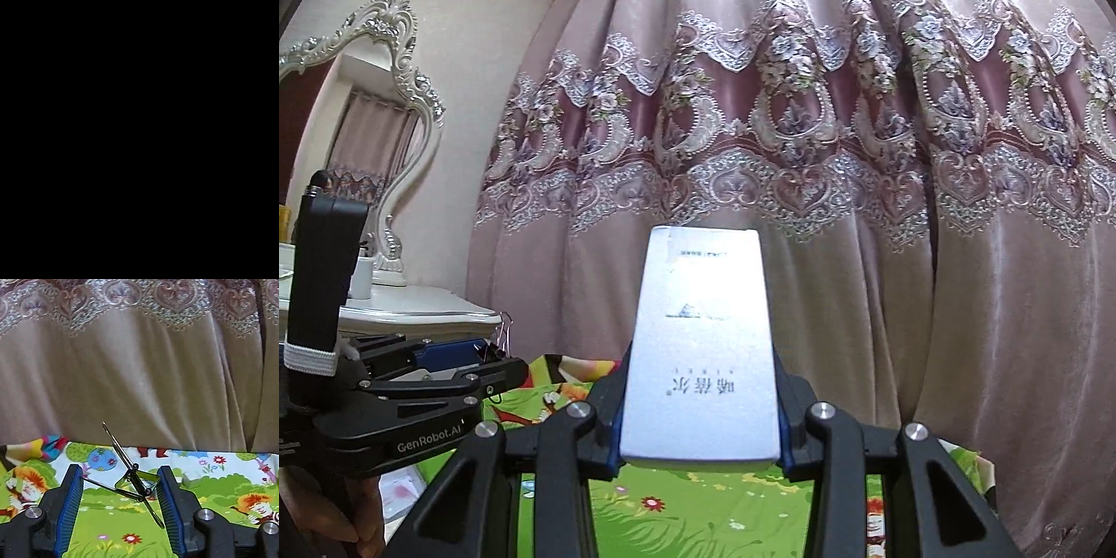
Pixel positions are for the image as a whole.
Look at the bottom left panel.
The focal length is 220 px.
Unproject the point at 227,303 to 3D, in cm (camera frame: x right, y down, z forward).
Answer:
(27.1, -34.0, 57.5)

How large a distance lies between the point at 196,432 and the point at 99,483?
0.35 meters

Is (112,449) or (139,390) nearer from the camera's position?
(139,390)

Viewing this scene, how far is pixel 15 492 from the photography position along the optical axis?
17.57 inches

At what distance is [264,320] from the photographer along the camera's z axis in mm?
552

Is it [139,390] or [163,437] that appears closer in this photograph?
[139,390]

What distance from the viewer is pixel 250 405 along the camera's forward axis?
0.67 metres

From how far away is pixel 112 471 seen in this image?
71.3cm

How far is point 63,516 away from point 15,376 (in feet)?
2.20

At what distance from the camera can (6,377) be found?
59.4 centimetres

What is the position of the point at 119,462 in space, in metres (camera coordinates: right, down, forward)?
(-0.064, 0.147, 0.737)

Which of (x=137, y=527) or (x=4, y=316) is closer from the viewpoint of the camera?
(x=137, y=527)

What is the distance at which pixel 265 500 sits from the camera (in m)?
0.52

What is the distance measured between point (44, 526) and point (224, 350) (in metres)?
0.69

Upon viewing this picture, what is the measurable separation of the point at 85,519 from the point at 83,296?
0.58 m

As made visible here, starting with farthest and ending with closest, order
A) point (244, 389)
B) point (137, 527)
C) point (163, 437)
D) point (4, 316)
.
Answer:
point (163, 437)
point (244, 389)
point (4, 316)
point (137, 527)

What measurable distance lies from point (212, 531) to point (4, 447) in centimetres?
57.1

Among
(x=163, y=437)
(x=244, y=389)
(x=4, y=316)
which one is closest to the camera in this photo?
(x=4, y=316)

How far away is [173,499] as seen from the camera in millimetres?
94

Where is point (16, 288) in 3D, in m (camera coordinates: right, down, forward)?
(-0.381, -0.412, 0.544)

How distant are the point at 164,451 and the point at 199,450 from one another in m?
0.12

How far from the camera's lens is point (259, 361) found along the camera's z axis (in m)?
0.60

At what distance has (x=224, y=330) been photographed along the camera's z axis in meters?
0.61
